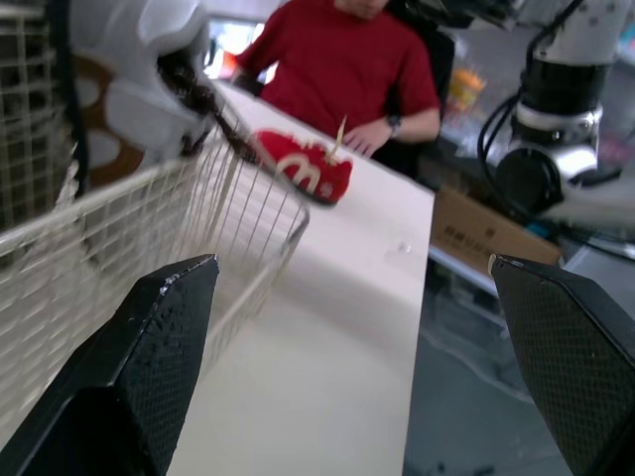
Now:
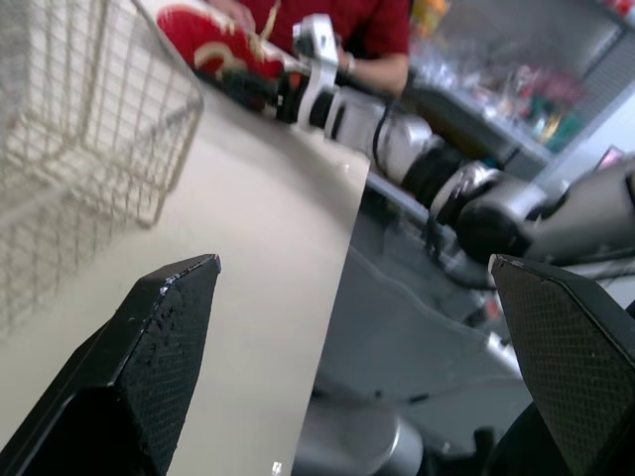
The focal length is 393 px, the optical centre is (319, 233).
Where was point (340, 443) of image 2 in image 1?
out of view
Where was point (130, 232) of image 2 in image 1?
[242, 325]
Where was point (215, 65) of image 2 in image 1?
[293, 170]
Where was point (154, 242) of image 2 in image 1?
[262, 329]
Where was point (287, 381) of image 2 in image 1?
[384, 455]
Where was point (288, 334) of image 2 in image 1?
[379, 411]
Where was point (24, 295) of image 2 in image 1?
hidden
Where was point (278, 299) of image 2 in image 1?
[367, 378]
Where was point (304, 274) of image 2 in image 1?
[385, 352]
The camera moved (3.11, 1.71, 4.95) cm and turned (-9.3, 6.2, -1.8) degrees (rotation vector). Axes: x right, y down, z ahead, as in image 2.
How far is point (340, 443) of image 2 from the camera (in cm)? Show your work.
Match in image 1: out of view, so can't triangulate
Depth ≈ 36.9 cm
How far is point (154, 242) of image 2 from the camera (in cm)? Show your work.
Match in image 1: (262, 329)
Lens distortion: small
Without the rotation = (262, 329) rotated by (9.3, -6.2, 1.8) degrees = (218, 262)
Disparity in x = 218 - 154 = 64 px
Pixels from centre = 218 - 319 = -101 px
Depth = (focal length × move right - pixels from centre × move ahead) / disparity = (393 × 3.11 - (-101) × 4.95) / 64 = (1222.23 - (-499.95)) / 64 = 1722.18 / 64 = 26.9 cm
